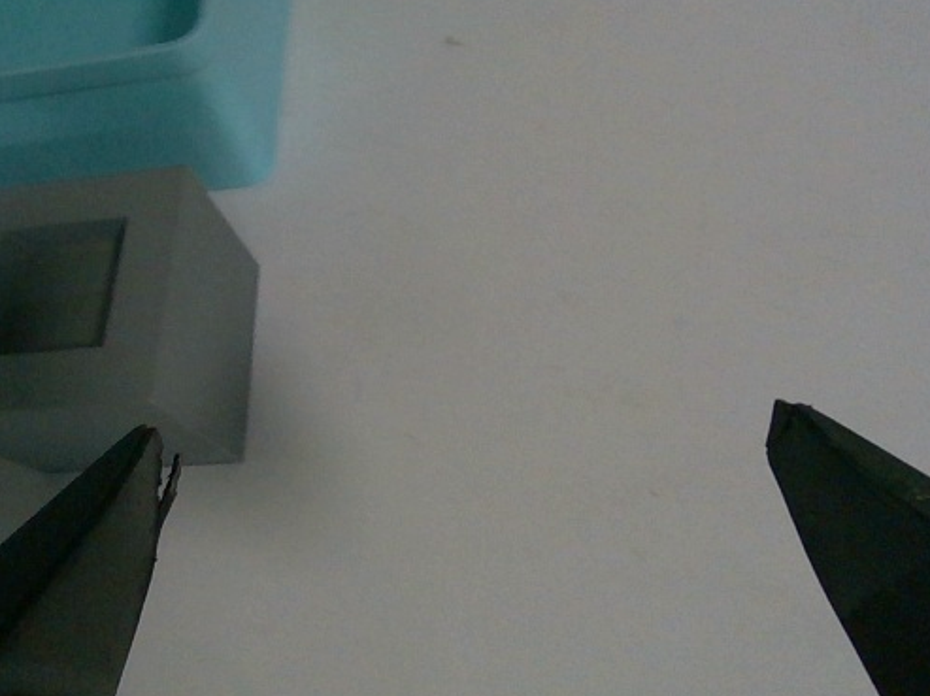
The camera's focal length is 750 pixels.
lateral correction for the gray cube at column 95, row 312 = Left
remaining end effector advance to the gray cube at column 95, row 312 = 14.2 cm
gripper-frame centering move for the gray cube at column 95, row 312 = 10.6 cm to the left, 7.6 cm down
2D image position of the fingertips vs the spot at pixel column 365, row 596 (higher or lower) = Higher
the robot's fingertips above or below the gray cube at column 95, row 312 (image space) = Below
